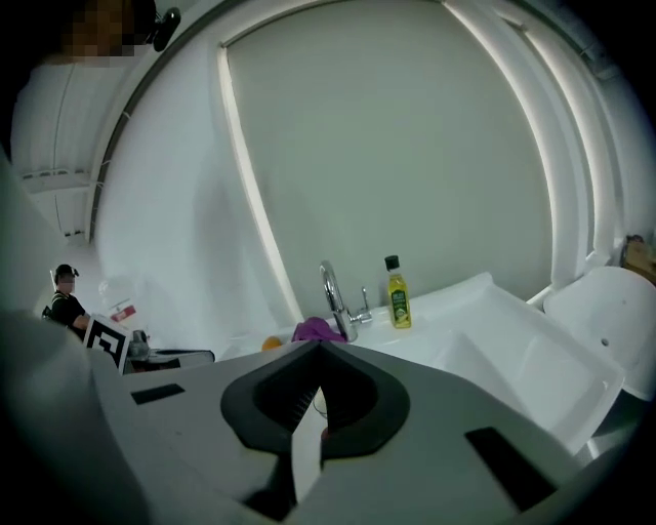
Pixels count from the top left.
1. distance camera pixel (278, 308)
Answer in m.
0.557
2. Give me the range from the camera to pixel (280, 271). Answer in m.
0.603
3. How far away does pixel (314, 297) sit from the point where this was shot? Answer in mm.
625
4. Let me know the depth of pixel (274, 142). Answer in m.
0.485
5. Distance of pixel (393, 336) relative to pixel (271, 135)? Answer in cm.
80.8
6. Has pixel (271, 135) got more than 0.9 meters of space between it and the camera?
No.
